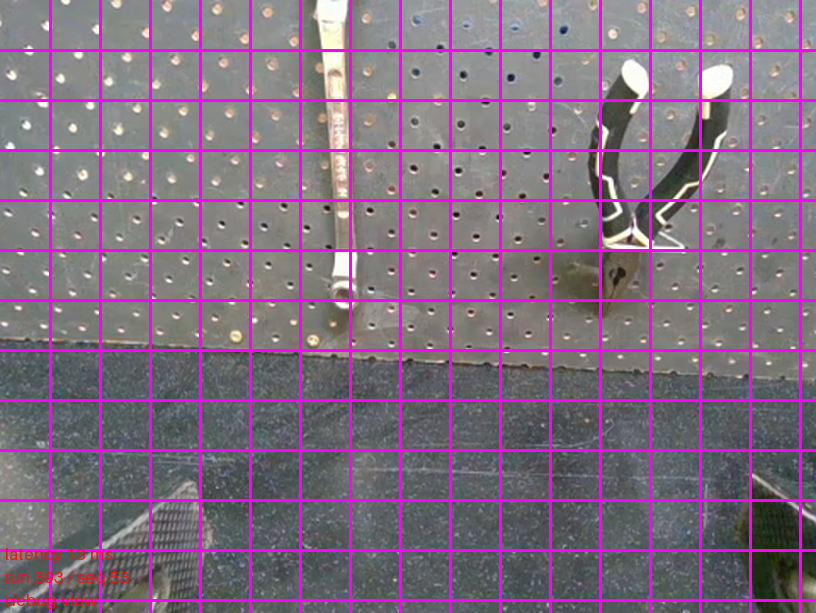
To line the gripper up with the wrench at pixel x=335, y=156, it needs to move 0.086 m to the left.
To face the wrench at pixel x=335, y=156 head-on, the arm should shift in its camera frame up.
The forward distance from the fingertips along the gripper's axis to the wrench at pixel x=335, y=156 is 0.246 m.
